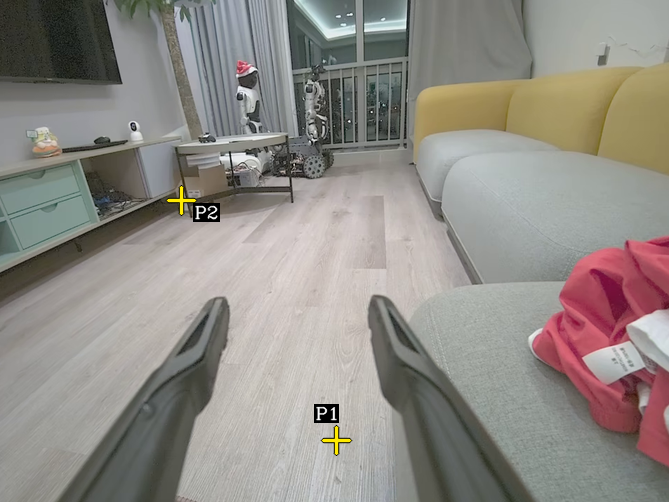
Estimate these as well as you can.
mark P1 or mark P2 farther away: mark P2
